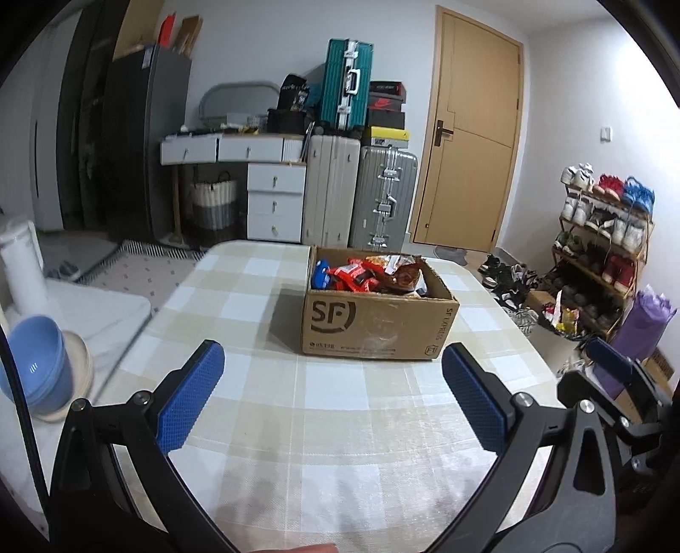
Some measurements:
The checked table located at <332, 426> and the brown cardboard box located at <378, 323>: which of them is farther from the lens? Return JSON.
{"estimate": "brown cardboard box"}
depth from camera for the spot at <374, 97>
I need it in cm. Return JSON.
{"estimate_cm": 145.5}
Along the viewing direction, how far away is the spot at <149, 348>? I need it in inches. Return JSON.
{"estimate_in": 11.3}
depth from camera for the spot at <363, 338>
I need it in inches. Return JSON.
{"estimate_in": 12.5}
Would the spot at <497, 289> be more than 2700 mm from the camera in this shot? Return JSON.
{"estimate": false}
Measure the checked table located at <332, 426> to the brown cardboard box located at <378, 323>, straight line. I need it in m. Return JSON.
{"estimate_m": 0.132}
